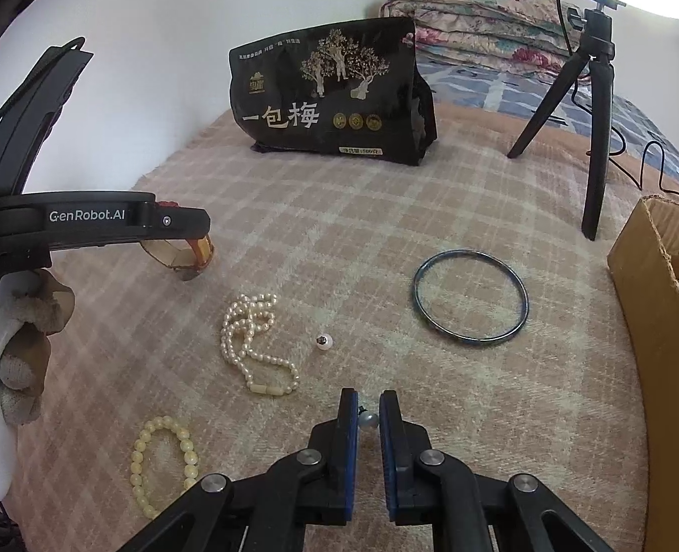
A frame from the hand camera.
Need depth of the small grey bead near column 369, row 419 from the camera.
approximately 126 mm
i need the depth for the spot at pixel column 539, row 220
approximately 202 mm
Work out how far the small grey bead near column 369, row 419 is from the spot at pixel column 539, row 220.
approximately 196 mm
